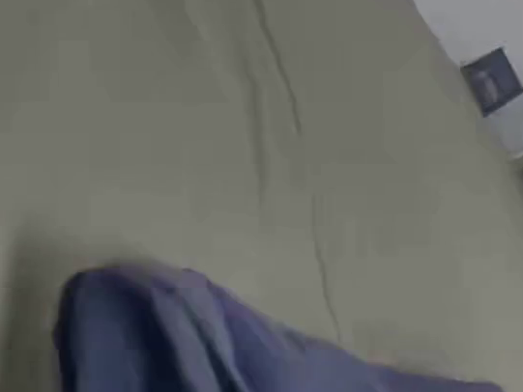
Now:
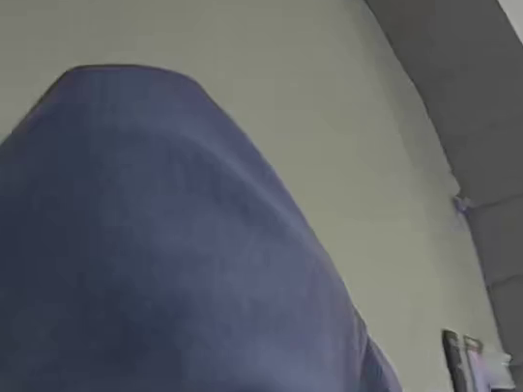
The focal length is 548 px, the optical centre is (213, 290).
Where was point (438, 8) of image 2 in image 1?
out of view
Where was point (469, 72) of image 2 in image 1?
out of view
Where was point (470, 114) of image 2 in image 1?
out of view
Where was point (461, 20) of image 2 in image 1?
out of view
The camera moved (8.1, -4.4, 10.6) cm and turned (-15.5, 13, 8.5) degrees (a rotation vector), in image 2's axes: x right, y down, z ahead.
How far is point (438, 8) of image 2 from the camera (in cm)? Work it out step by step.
In image 1: out of view, so can't triangulate
Estimated depth ≈ 109.3 cm
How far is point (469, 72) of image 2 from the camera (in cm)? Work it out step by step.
In image 1: out of view, so can't triangulate
Estimated depth ≈ 104.7 cm
